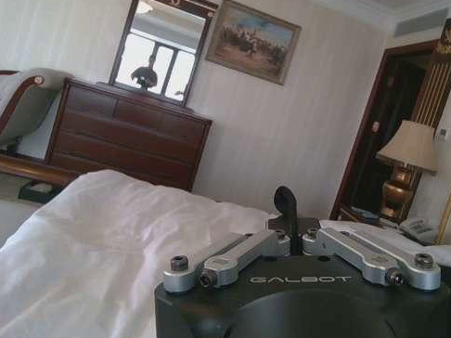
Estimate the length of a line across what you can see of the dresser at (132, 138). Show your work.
Real span ≈ 113.2 cm
Edges: (56, 119), (201, 156)
Span in pixels = sqrt((201 - 56)^2 + (156 - 119)^2) = 150 px
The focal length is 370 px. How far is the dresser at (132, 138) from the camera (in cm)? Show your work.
Depth = focal length * real span / span in pixels = 370 * 113.2 / 150 = 279.2 cm
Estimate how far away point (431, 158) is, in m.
2.541
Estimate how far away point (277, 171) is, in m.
3.793
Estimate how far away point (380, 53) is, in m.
3.904
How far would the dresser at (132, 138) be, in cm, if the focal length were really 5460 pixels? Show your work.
Depth = focal length * real span / span in pixels = 5460 * 113.2 / 150 = 4120.5 cm
